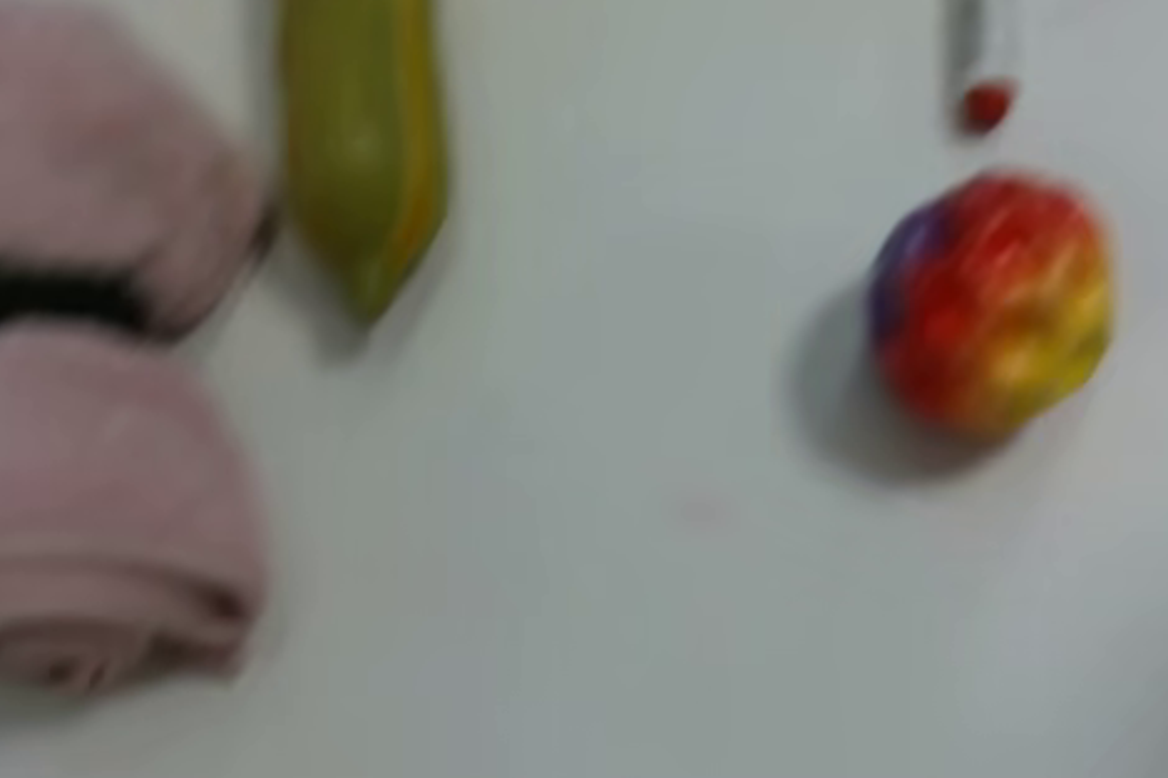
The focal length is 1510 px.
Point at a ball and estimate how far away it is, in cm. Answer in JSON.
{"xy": [995, 277], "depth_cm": 39.4}
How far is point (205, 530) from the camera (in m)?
0.393
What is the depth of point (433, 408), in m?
0.451
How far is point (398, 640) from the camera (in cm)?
43.0
